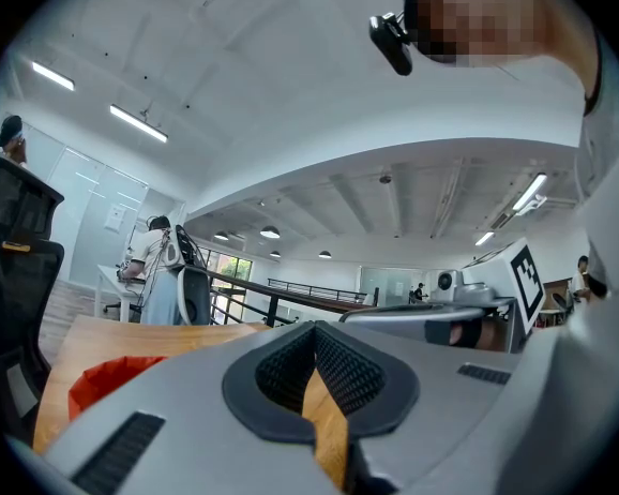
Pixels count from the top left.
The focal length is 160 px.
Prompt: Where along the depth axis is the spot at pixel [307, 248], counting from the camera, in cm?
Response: 705.2 centimeters

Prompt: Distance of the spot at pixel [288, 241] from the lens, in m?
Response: 7.459 meters

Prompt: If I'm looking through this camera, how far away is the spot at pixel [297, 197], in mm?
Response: 4421 millimeters

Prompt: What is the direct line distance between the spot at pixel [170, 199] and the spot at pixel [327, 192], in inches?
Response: 155.5 inches

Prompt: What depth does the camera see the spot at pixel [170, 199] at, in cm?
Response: 317.7 centimeters

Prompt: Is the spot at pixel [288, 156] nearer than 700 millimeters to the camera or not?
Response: No

